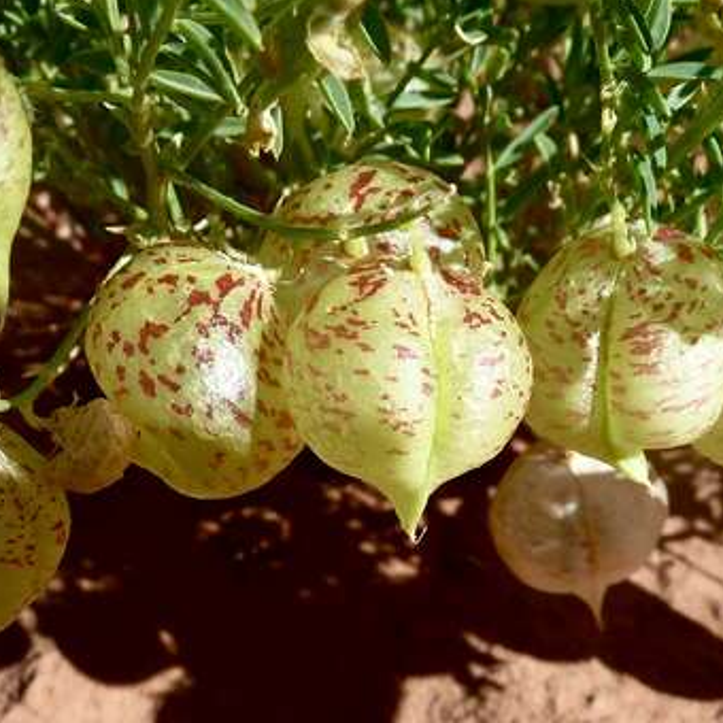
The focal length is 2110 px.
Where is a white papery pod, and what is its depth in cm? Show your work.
Position in the image: (575, 522)
Edges: (492, 507), (660, 536)
Span in pixels = √((660 − 492)² + (536 − 507)²) = 170 px
Real span ≈ 1.9 cm
Distance = focal length × real span / span in pixels = 2110 × 1.9 / 170 = 23.6 cm
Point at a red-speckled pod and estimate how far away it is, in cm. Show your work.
Position in the image: (407, 379)
Edges: (296, 322), (511, 434)
Span in pixels = √((511 − 296)² + (434 − 322)²) = 242 px
Real span ≈ 1.9 cm
Distance = focal length × real span / span in pixels = 2110 × 1.9 / 242 = 16.6 cm
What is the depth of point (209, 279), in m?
0.17
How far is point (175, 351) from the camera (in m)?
0.17
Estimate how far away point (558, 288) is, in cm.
17.7
